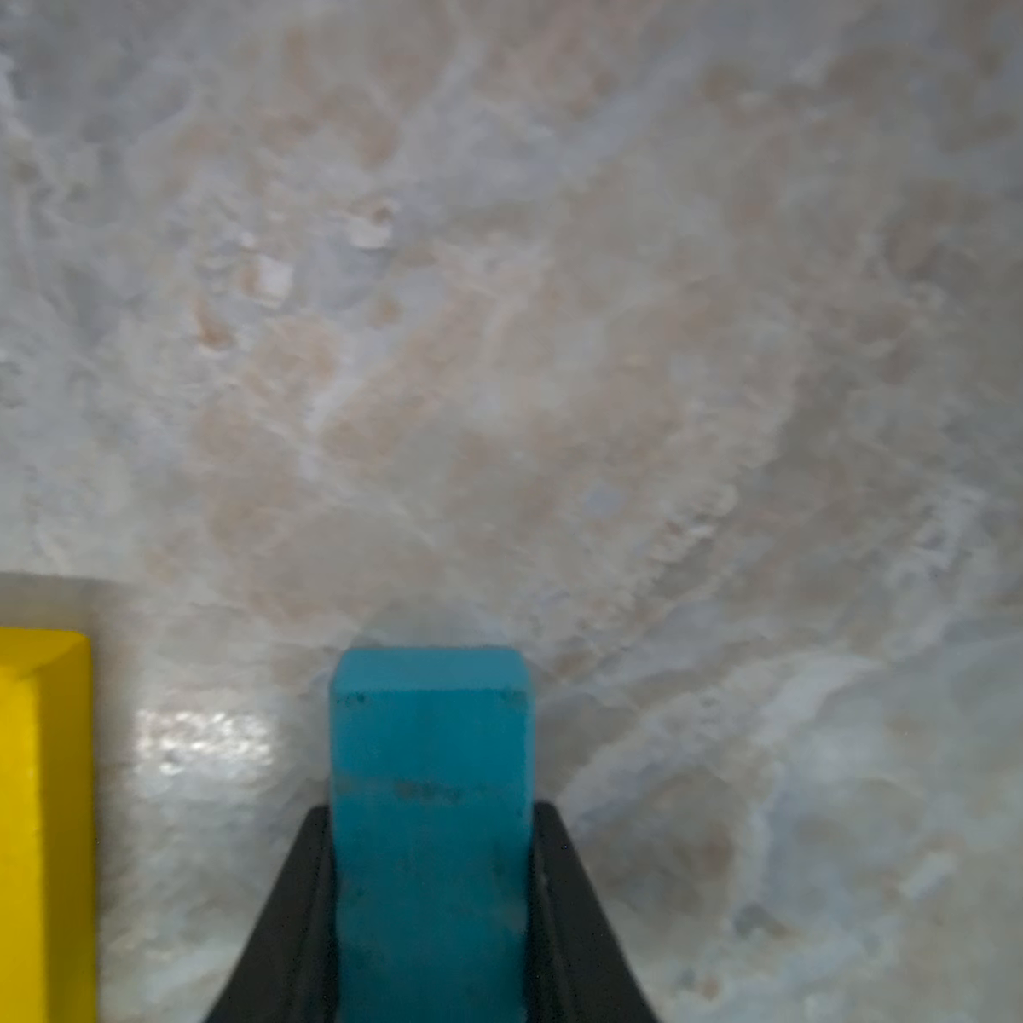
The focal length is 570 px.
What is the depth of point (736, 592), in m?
0.094
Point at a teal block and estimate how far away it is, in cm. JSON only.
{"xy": [430, 712], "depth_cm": 7.9}
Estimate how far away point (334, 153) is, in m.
0.086
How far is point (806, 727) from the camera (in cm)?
9.7
